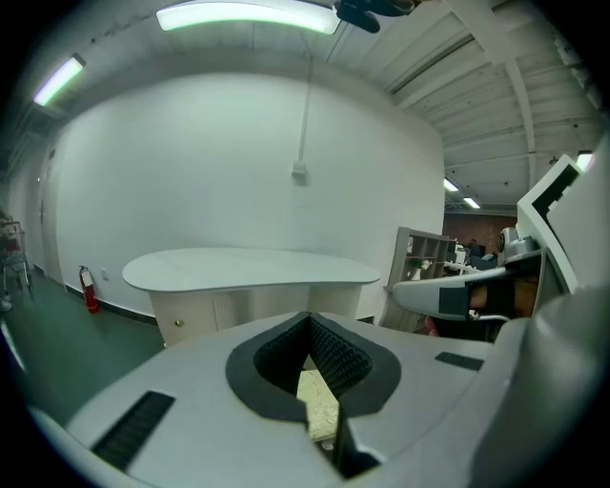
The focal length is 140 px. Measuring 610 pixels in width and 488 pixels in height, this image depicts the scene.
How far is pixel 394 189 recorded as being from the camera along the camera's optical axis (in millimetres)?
1142

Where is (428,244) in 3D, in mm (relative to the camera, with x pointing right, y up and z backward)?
(1309, -23, -1265)

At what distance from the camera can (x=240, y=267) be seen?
0.56 metres

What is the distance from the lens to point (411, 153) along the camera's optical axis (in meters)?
1.15

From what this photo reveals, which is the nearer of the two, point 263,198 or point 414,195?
point 263,198

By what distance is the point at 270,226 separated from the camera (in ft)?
3.03

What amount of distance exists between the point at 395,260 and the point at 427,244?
1.532 feet

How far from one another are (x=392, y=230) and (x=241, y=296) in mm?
1332

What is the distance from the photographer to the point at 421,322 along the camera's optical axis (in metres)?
1.23

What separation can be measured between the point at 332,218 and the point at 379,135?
0.91m

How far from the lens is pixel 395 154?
3.597 ft

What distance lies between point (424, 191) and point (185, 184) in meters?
2.15

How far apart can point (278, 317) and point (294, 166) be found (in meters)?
0.95

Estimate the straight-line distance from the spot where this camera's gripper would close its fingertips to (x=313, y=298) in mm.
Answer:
641

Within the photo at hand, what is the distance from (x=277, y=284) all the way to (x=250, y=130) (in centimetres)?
98.5

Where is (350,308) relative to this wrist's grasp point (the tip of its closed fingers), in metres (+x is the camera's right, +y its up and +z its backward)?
(0.212, -0.275, -0.550)

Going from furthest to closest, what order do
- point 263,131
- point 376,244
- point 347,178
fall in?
point 376,244
point 347,178
point 263,131

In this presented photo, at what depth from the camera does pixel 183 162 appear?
69.6 centimetres

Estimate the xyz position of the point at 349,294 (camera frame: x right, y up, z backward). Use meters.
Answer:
(0.202, -0.247, -0.635)

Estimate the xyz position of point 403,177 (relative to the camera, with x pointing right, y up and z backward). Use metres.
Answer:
(0.937, 0.622, -1.157)

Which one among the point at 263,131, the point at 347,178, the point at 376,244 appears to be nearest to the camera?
the point at 263,131

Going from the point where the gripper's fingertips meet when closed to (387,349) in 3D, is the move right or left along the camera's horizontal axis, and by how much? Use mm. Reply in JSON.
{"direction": "right", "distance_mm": 33}

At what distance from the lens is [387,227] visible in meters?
1.18

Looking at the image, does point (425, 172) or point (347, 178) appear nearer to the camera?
point (347, 178)

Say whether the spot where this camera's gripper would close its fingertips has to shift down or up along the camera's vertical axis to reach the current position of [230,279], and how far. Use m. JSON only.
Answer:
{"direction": "down", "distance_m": 0.070}

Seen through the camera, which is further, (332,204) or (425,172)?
(425,172)

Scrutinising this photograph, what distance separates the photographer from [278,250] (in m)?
0.96
